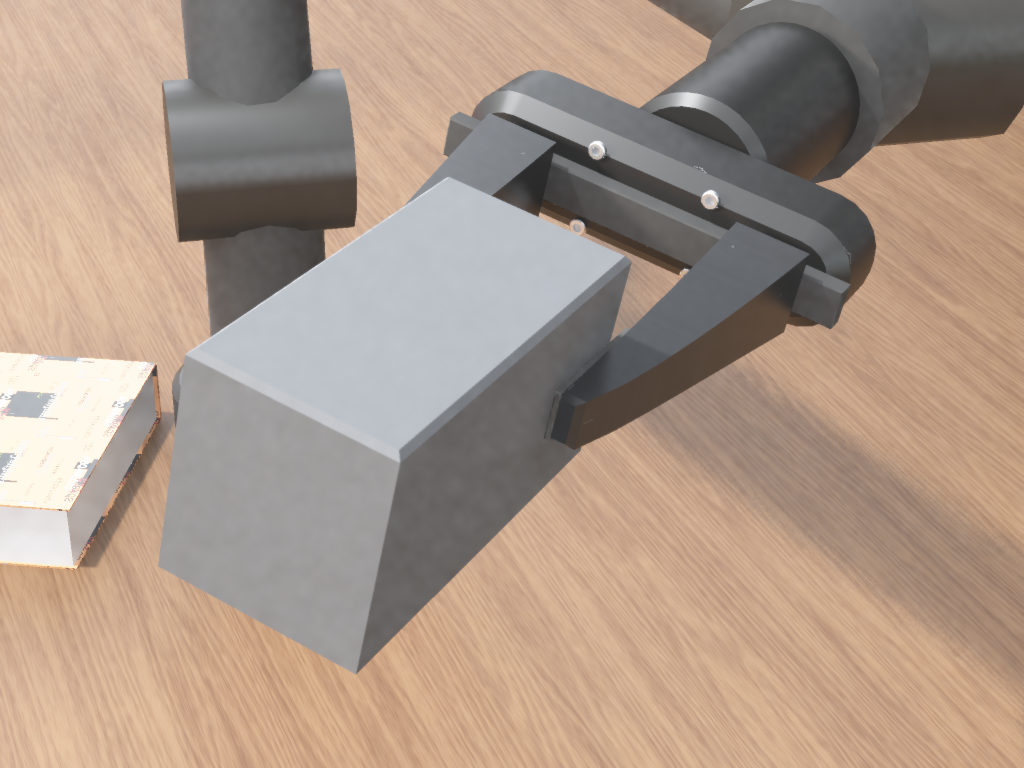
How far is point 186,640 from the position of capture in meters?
0.875

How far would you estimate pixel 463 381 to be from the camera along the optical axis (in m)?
0.394

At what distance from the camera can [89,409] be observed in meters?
0.985

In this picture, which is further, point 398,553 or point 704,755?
point 704,755

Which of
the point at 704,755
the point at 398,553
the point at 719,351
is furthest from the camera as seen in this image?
the point at 704,755

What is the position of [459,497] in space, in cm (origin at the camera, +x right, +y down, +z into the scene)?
(-1.1, 2.4, 41.2)

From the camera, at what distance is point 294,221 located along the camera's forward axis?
942mm

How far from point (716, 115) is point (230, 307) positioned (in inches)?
18.58

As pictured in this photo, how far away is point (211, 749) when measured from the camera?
0.811 metres

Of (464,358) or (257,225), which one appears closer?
(464,358)

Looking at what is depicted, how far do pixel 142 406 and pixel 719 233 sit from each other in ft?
1.833

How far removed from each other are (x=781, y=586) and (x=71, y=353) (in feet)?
1.416

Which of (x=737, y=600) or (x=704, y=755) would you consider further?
(x=737, y=600)

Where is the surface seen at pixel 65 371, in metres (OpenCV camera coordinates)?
(-0.230, -0.006, 1.018)

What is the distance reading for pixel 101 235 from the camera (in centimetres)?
124.0

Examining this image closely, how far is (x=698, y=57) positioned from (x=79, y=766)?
890 mm

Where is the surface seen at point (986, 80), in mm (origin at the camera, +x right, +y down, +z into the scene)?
(153, -98, 639)

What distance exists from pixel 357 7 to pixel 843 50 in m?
1.074

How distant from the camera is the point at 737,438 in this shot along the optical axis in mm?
1029

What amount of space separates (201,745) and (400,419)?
1.536ft

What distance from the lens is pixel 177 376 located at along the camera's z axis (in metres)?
1.014

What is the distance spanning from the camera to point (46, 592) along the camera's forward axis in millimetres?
906

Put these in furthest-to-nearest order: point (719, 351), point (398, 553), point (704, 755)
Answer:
point (704, 755)
point (719, 351)
point (398, 553)
